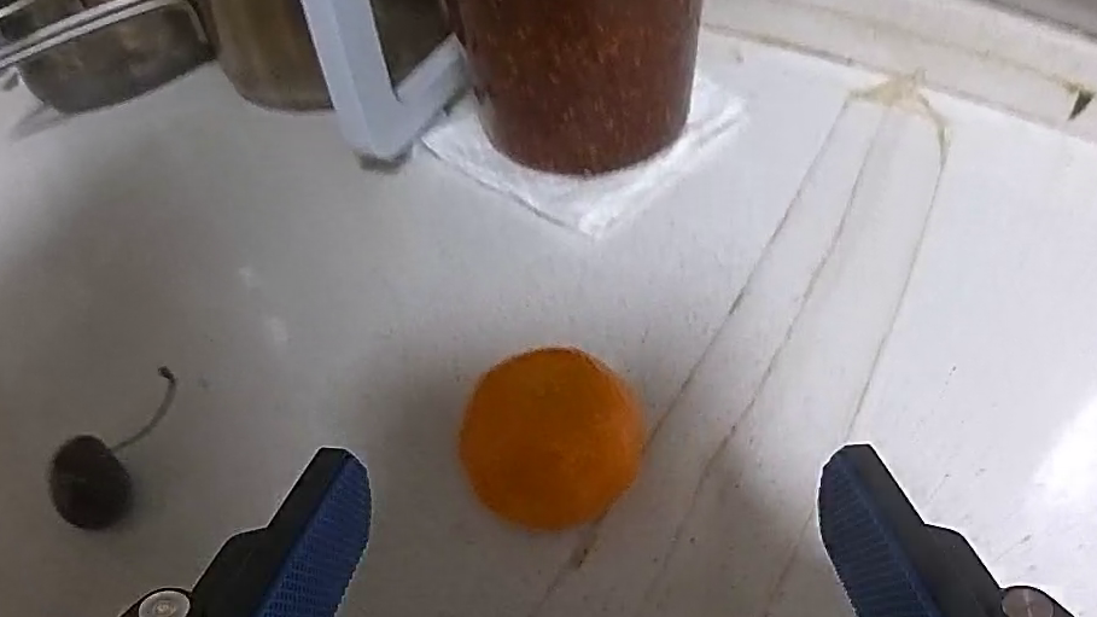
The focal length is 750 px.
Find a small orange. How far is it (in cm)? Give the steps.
Pixel: (552, 430)
Edges: (459, 438), (642, 438)
Apparent span = 642 - 459 = 183 px
Real span ≈ 4.5 cm
Depth = focal length · real span / apparent span = 750 · 4.5 / 183 = 18.4 cm
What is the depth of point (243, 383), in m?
0.227
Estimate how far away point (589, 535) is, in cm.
18.5
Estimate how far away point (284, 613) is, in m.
0.078
